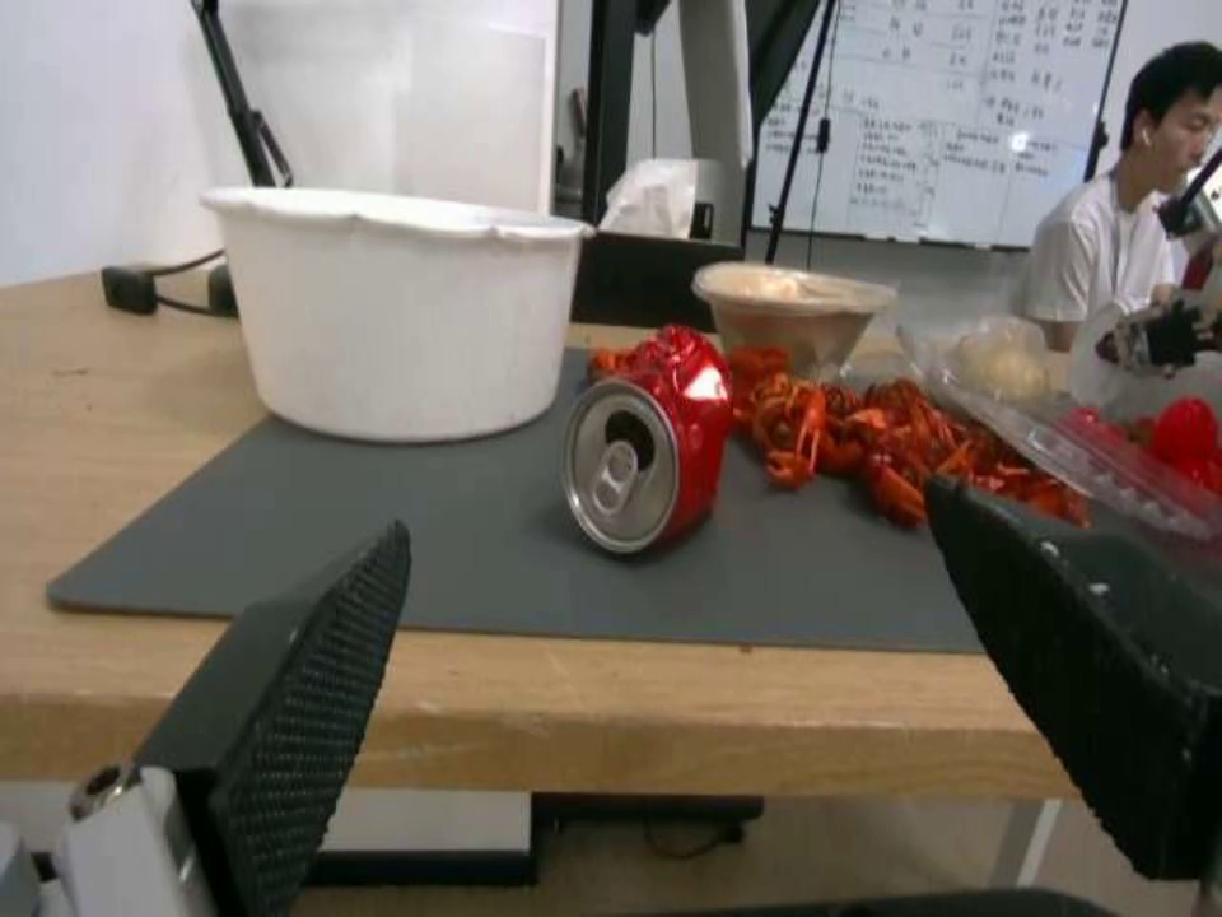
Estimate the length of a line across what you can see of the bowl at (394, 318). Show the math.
Real span ≈ 17.8 cm
Edge pixels: (240, 304), (564, 335)
Span in the image = sqrt((564 - 240)^2 + (335 - 304)^2) = 325 px
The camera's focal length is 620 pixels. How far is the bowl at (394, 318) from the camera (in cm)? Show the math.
Depth = focal length * real span / span in the image = 620 * 17.8 / 325 = 34.0 cm
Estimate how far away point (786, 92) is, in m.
2.418
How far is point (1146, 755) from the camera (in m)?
0.070
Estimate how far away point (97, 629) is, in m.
0.193
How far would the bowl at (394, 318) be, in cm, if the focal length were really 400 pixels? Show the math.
Depth = focal length * real span / span in the image = 400 * 17.8 / 325 = 21.9 cm
